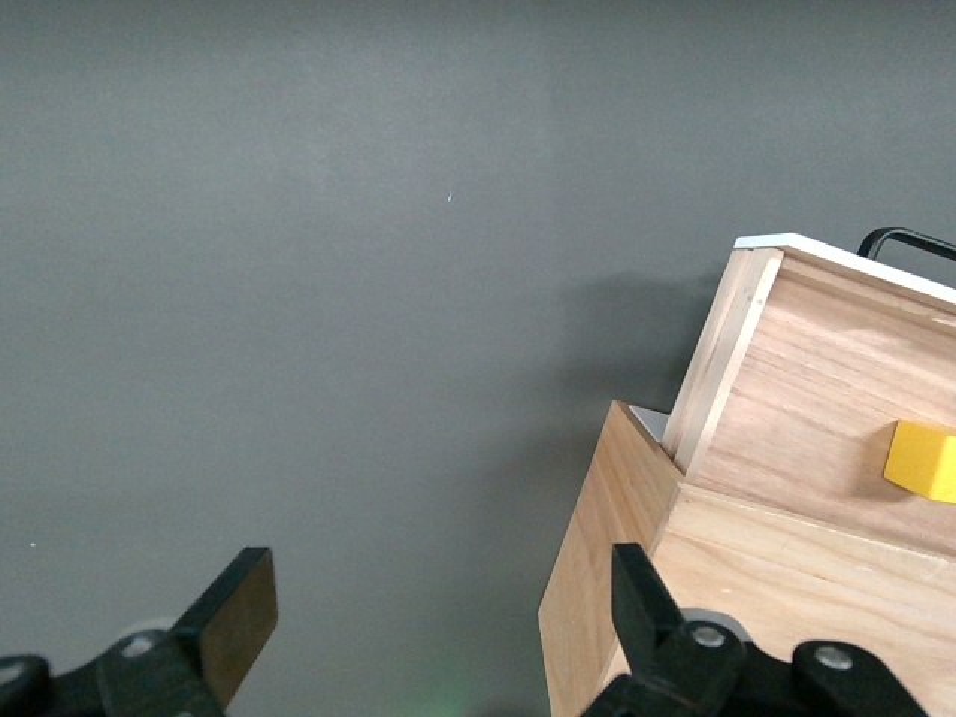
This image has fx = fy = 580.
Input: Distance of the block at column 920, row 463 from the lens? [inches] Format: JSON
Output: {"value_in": 16.9}
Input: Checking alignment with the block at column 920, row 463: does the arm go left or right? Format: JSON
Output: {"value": "right"}
